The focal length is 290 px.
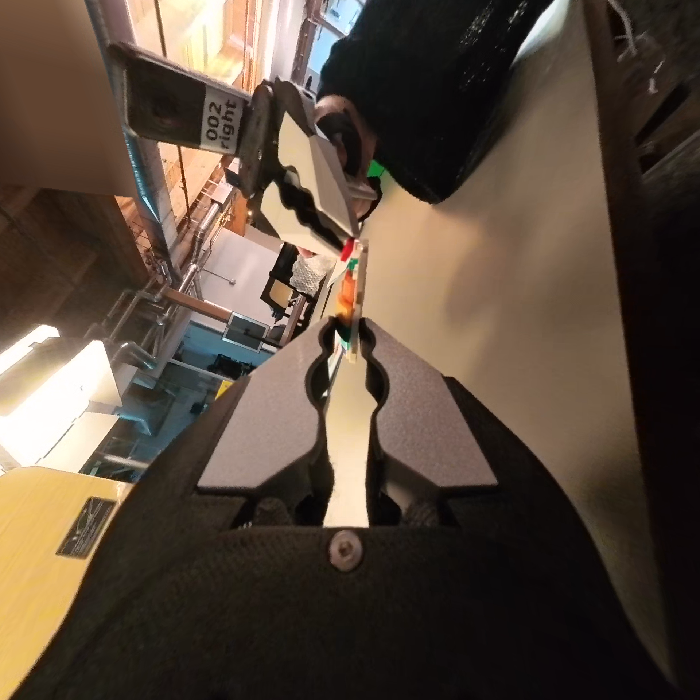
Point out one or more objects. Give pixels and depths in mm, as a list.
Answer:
- plate (354, 303): 123 mm

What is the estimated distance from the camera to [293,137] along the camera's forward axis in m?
0.178

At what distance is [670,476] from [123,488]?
0.573 meters

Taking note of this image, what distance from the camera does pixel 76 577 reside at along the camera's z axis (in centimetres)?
37.4

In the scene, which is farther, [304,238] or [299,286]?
[299,286]

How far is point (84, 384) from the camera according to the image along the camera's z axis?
0.624 metres

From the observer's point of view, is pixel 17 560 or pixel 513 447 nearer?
pixel 513 447

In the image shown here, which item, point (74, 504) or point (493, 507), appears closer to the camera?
point (493, 507)

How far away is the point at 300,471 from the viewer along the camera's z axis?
6.8 cm

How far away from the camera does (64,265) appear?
139.38 inches

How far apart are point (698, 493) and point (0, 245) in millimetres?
4567

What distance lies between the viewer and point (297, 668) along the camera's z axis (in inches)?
1.52

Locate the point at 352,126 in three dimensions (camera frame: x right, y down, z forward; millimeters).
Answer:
(2, -162, 212)

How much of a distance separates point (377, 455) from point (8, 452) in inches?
26.61

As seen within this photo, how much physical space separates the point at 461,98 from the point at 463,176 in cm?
5.9

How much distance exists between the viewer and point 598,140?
141 millimetres

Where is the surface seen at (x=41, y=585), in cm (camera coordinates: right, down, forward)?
(-38.4, 29.3, 36.6)

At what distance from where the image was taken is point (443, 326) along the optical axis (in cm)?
20.3
